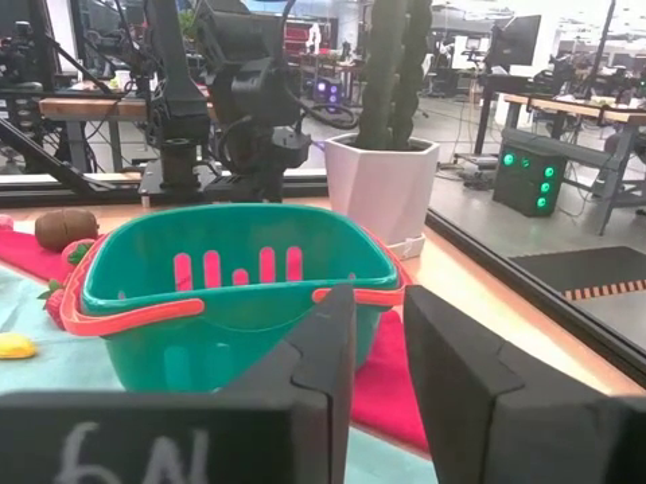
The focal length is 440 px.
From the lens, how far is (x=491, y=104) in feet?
12.01

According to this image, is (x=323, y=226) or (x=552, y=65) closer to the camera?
(x=323, y=226)

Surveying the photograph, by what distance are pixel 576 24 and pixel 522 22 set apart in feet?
1.61

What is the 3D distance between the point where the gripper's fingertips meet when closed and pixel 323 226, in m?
0.32

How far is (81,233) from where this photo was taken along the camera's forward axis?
1.725 ft

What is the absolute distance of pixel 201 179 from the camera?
0.73m

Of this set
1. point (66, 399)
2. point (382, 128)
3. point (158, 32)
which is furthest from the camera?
point (158, 32)

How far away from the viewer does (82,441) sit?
0.04m

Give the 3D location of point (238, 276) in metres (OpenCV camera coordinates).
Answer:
(-0.082, 0.033, 0.428)

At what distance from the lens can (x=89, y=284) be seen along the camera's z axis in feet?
0.94

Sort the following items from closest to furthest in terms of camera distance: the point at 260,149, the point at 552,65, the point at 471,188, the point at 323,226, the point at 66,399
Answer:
the point at 66,399 → the point at 323,226 → the point at 260,149 → the point at 552,65 → the point at 471,188

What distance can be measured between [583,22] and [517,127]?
3.078ft

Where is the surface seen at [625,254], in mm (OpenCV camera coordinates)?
(1788, 75, 2484)

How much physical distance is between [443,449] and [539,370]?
2.6 cm

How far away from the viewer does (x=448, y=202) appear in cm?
328.9

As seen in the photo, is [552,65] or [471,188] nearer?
[552,65]

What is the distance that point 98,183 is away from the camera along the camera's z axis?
0.70m

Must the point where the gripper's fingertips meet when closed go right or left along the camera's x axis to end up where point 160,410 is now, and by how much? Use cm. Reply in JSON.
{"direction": "left", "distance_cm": 2.6}

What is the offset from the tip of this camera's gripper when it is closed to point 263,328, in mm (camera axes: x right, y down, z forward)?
(-54, 41, 181)

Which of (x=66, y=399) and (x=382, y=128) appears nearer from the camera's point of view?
(x=66, y=399)

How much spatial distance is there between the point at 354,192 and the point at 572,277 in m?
2.10

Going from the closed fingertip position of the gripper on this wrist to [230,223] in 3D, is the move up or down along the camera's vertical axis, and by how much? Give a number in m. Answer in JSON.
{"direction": "up", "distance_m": 0.034}

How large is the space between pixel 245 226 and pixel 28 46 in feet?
6.83

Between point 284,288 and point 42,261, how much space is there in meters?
0.37

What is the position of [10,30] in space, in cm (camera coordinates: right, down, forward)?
(-153.0, -103.7, 212.2)

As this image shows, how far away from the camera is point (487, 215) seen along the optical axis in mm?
3032

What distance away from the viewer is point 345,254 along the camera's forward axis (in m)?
0.41
